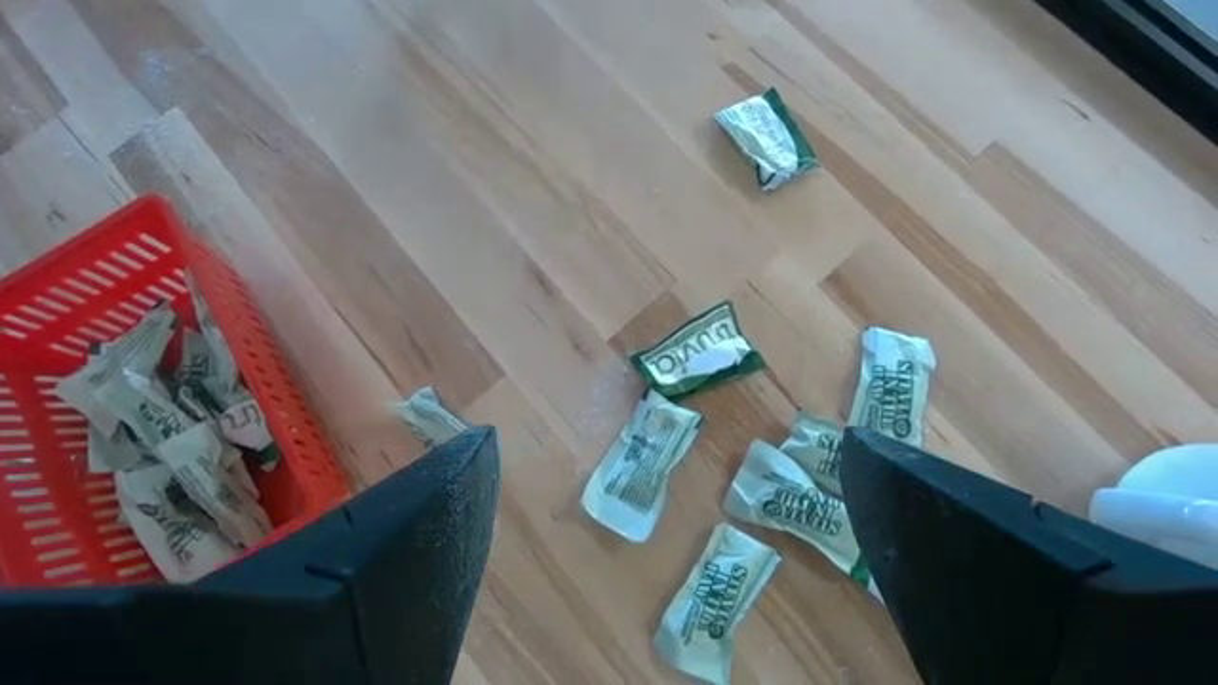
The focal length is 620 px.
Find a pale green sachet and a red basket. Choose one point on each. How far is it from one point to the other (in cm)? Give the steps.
Pale green sachet: at (705, 354), depth ≈ 27.4 cm
Red basket: at (78, 295), depth ≈ 26.5 cm
Offset in the image plane ≈ 27.4 cm
Depth offset = 27.4 − 26.5 = 0.9 cm
Straight-line distance = √(offset in the image plane² + depth offset²) = √(27.4² + 0.9²) = 27.4 cm
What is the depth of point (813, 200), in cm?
29.3
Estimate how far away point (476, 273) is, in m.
0.297
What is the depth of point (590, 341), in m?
0.287
